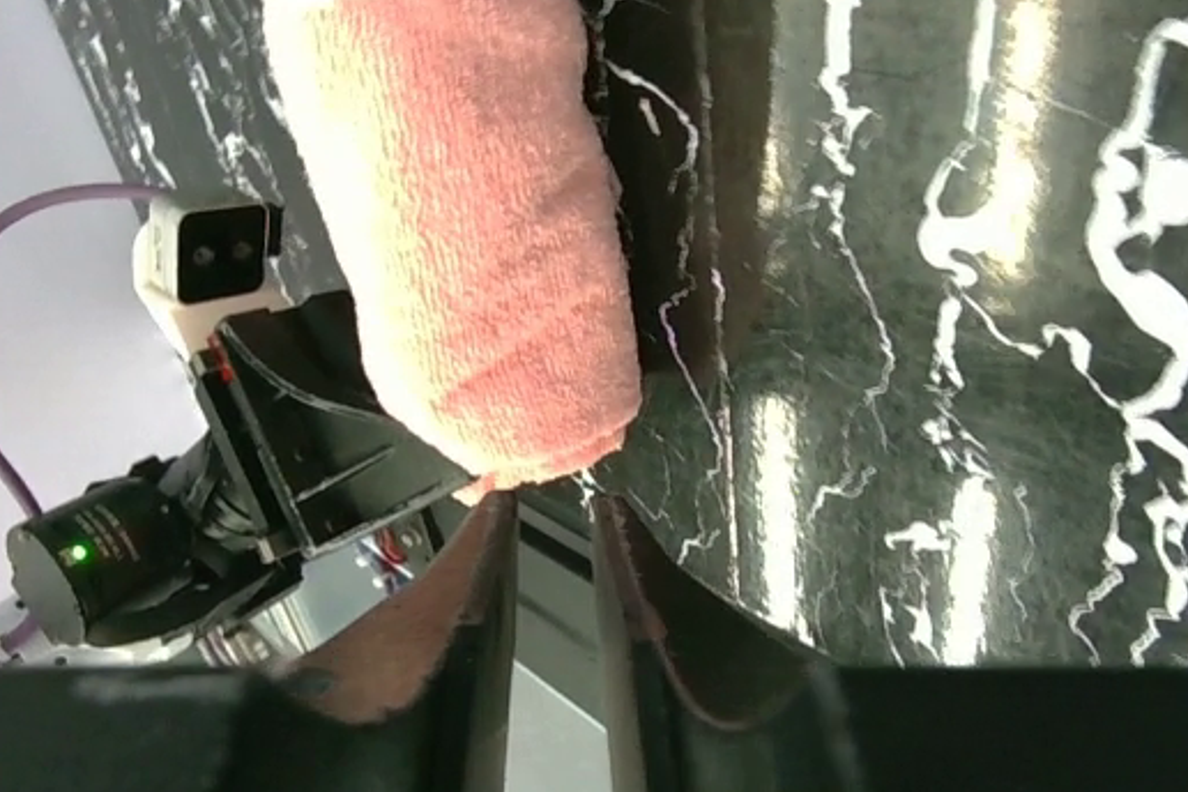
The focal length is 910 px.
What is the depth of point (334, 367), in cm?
35.7
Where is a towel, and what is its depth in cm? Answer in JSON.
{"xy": [424, 51], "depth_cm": 22.6}
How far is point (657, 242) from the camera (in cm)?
30.0
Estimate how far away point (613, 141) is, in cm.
29.2
